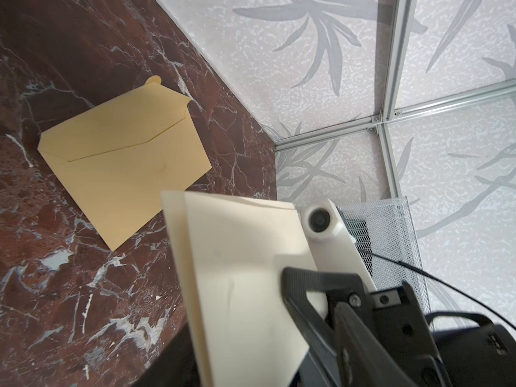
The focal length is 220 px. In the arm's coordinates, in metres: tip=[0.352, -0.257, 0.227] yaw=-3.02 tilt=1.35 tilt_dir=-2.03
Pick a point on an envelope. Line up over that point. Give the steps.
Envelope: at (125, 168)
Where the gripper would land: (17, 316)
Gap right in the picture ~ 0.034 m
Gap up in the picture ~ 0.149 m
Picture right, in the arm's axes = (cos(yaw), sin(yaw)) = (cos(-3.02), sin(-3.02)) = (-0.993, -0.121)
Picture up, in the arm's axes = (-sin(yaw), cos(yaw)) = (0.121, -0.993)
Move = gap right * picture right + gap up * picture up = 0.034 * (-0.993, -0.121) + 0.149 * (0.121, -0.993) = (-0.016, -0.152) m
Goal = tip + move = (0.352, -0.257) + (-0.016, -0.152) = (0.336, -0.409) m
Length of the move = sqrt((-0.016)**2 + (-0.152)**2) = 0.153 m
Lined up to begin with (within 0.02 m)? 0.153 >= 0.02, so no
